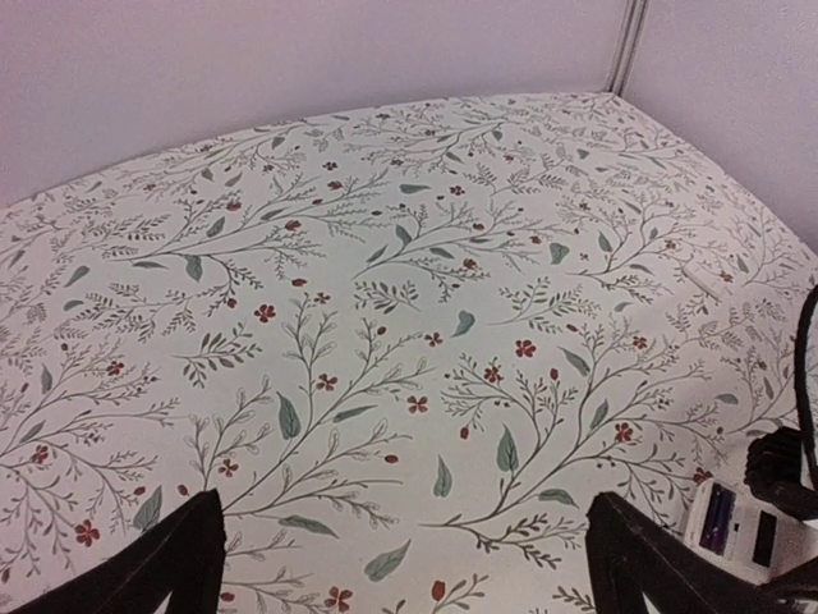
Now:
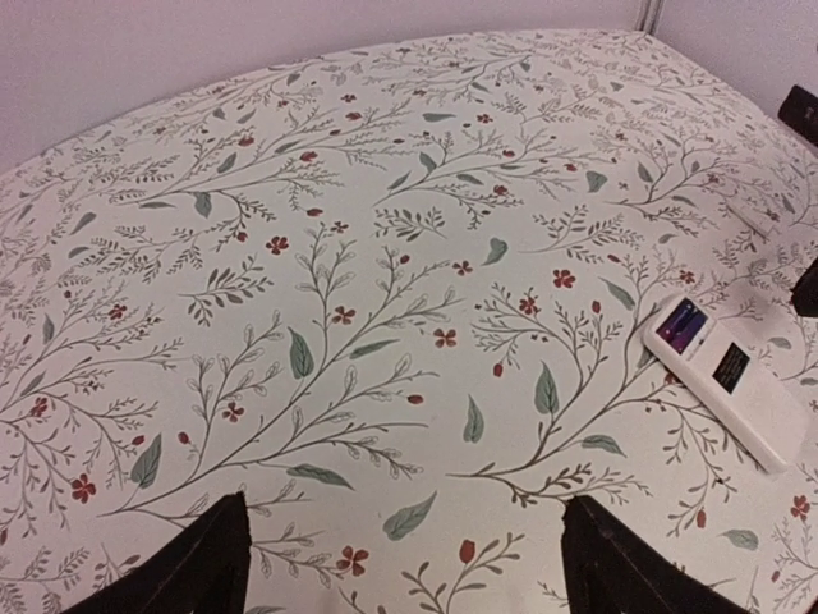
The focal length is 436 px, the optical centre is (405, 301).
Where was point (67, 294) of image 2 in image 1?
[64, 347]
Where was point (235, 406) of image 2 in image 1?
[230, 462]
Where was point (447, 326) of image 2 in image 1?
[420, 394]
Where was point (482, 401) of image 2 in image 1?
[450, 460]
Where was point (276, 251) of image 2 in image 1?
[264, 319]
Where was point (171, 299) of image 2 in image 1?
[167, 360]
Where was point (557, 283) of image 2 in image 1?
[519, 353]
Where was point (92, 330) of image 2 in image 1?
[91, 384]
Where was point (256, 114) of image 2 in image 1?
[242, 177]
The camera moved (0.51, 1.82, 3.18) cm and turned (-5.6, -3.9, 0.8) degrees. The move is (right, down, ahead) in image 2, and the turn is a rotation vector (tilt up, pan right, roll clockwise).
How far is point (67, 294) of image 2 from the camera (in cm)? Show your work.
Same point in image 1: (64, 347)
Lens distortion: too large to triangulate
Depth ~ 27.5 cm
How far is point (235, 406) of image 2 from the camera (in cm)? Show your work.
Same point in image 1: (230, 462)
Lens distortion: too large to triangulate
Depth ~ 22.8 cm
